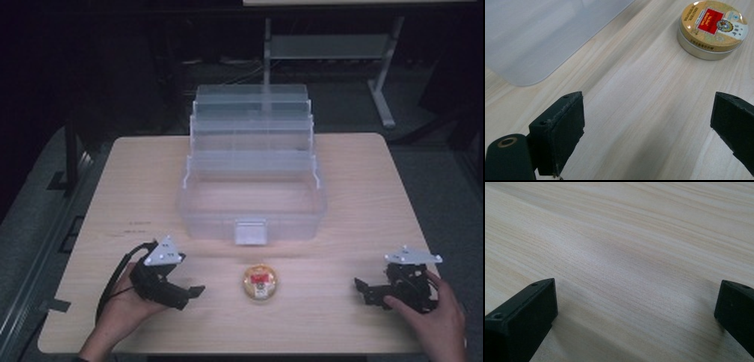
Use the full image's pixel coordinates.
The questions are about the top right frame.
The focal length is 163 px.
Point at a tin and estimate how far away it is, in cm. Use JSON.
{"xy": [712, 29], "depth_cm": 16.6}
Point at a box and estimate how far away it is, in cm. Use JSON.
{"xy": [531, 34], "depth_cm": 19.1}
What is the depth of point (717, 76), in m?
0.17
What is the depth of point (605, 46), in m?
0.18
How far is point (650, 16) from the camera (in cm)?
20.8
